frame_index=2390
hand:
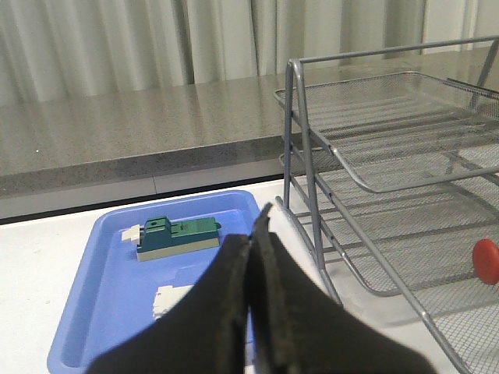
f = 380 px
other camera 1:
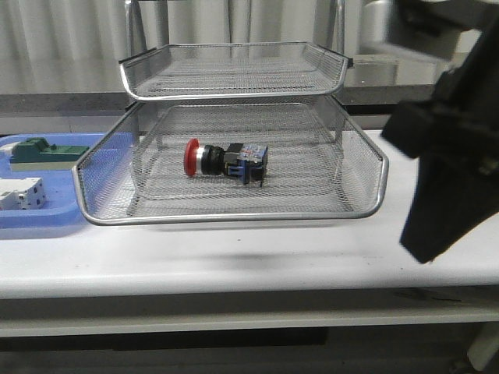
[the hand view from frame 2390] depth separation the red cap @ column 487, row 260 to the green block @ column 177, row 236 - 22cm
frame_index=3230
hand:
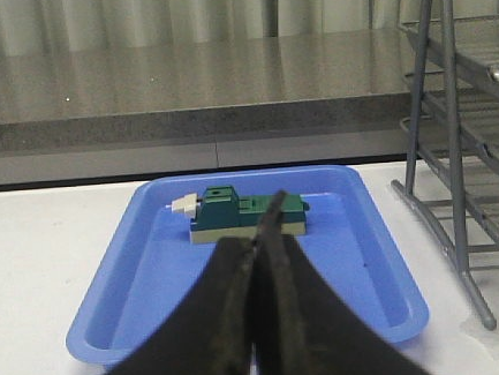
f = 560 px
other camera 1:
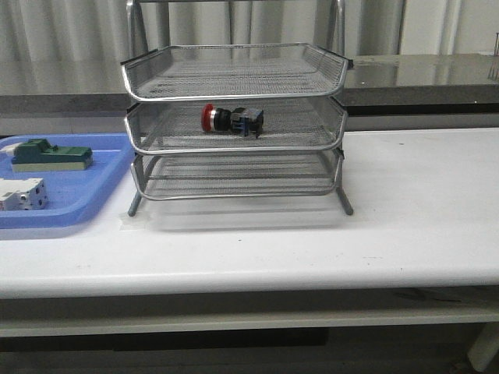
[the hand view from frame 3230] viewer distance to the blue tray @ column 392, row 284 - 45cm
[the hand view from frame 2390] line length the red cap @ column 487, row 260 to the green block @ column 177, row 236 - 38cm
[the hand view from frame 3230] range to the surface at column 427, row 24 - 51cm
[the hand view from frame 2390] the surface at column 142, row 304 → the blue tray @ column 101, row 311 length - 5cm
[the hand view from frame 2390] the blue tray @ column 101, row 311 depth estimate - 47cm
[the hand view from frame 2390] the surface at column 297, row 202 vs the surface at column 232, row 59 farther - The surface at column 232, row 59
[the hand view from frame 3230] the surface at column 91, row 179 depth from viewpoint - 78cm
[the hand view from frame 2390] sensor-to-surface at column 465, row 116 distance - 55cm
